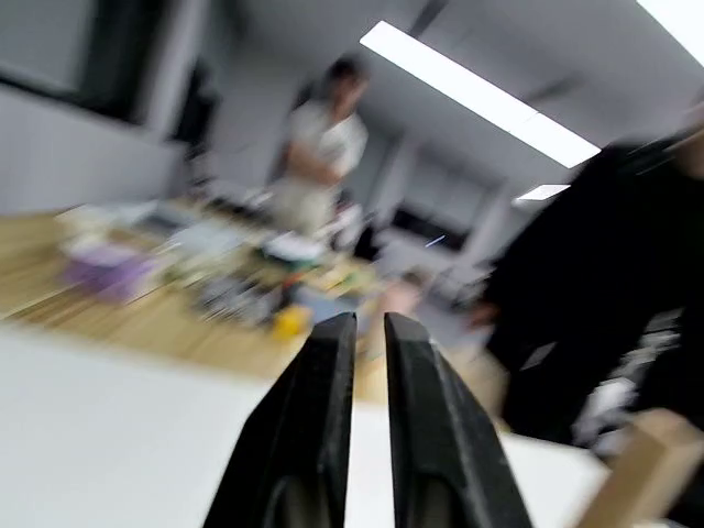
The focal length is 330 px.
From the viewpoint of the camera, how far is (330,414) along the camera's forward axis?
6.1 centimetres

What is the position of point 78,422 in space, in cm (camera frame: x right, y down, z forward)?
(-27.1, 13.0, 31.8)

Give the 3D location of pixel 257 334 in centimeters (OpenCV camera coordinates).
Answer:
(-20.2, 9.2, 64.9)

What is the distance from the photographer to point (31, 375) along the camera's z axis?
343 millimetres

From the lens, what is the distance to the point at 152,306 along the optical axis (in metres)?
0.598

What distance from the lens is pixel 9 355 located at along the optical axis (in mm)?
353

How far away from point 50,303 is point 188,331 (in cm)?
19.3

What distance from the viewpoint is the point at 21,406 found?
307mm

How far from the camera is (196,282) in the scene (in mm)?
740

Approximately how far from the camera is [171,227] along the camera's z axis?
3.407 ft

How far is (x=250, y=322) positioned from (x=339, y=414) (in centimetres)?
65.5

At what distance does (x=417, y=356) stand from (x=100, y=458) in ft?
1.171

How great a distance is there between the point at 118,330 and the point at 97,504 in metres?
0.304

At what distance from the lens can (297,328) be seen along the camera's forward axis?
0.718 metres

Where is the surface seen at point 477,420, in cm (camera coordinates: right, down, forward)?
(2.1, 2.4, 6.1)

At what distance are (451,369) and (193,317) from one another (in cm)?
63.8

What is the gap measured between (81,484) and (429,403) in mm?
347

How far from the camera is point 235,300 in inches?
28.66
